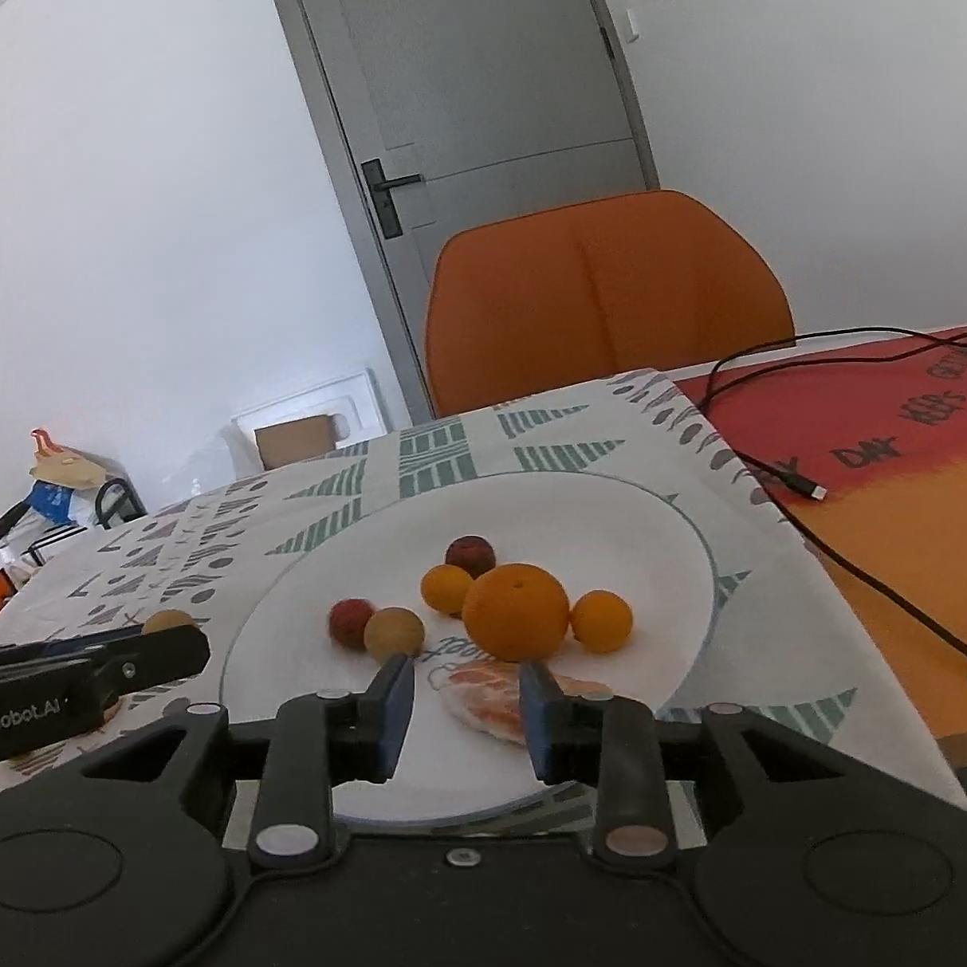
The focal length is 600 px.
Width of the orange at (515, 606) greater than 2 centimeters? True or false?
Answer: True.
How far off is the white plate from whoever took this picture?
Answer: 27.2 centimeters.
As seen in the photo, which lies farther from the camera: the dark red fruit at (347, 620) or the orange at (515, 606)?
Answer: The dark red fruit.
